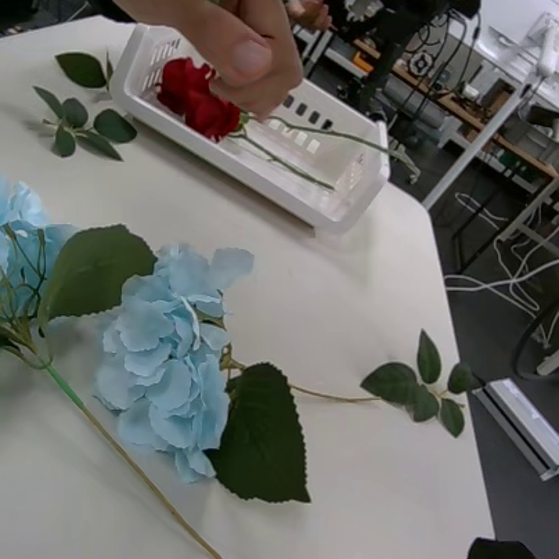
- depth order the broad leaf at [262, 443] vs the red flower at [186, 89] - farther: The red flower
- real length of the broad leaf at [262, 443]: 8.6 cm
